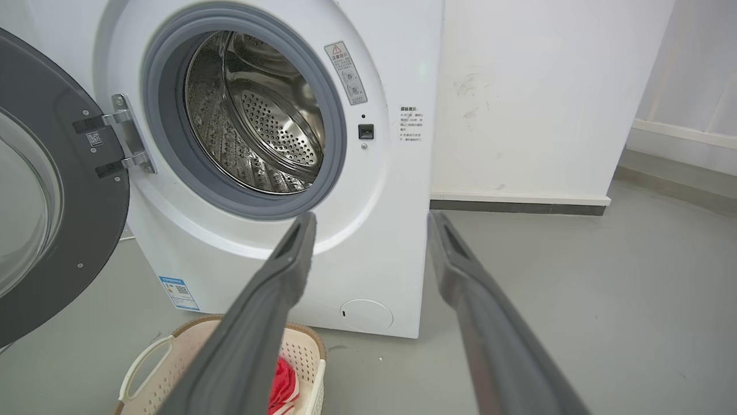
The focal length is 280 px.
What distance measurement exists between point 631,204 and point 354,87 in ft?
4.203

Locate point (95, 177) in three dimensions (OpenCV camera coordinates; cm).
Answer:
(-43.3, -4.3, 44.1)

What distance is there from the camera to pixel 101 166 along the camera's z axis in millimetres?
446

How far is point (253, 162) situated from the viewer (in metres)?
0.840

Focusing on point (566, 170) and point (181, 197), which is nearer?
point (181, 197)

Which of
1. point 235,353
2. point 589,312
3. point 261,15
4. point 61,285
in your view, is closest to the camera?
point 235,353

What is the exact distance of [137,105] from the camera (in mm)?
462

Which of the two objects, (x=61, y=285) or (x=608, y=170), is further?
(x=608, y=170)

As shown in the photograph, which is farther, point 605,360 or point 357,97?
point 605,360

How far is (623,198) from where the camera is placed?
3.682 feet

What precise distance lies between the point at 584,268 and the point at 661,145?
994 mm

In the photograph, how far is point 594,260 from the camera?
0.839 metres

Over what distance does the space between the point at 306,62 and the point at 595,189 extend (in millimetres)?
1092

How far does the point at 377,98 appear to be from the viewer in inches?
15.37

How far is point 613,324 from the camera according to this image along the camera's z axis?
0.656 metres

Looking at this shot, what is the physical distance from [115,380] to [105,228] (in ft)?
1.253

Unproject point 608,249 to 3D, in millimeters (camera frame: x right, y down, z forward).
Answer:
(773, 144, 879)

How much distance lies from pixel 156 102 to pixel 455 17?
0.795 metres

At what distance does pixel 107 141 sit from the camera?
44.9 cm

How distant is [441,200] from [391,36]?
0.837m

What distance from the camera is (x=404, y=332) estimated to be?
62.0 cm

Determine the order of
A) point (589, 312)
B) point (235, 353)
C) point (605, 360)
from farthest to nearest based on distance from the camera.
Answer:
point (589, 312) > point (605, 360) > point (235, 353)

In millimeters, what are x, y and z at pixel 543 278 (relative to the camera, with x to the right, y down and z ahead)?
(506, 211, 799)
